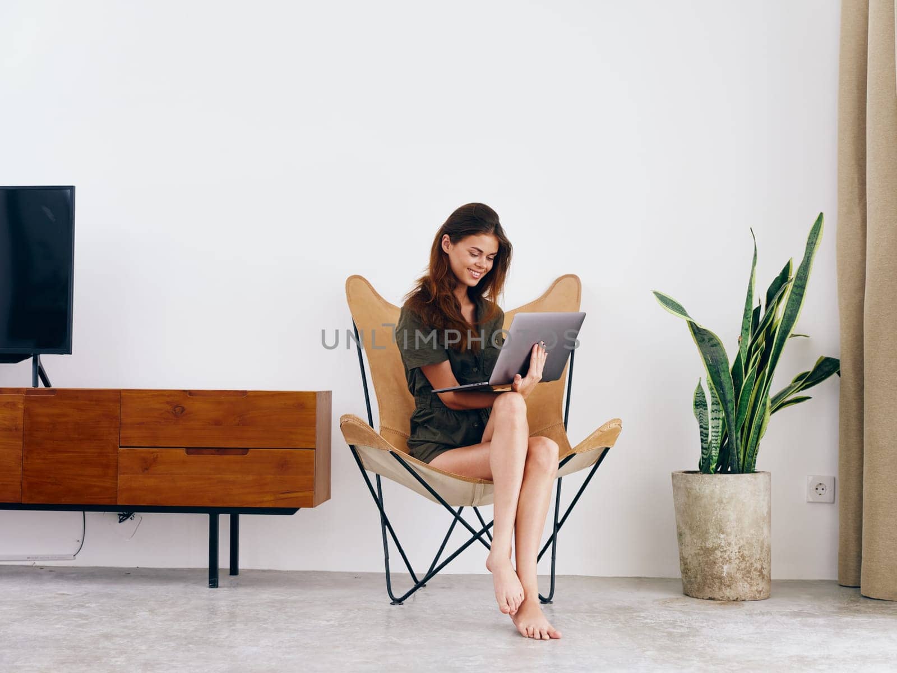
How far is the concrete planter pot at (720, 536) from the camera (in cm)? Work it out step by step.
Edge pixels: (720, 473), (720, 600)
True span: about 38.0 cm
Span in pixels = 600 - 473 = 127 px
Focal length: about 780 px
Distance = focal length * true span / span in pixels = 780 * 38.0 / 127 = 233.4 cm
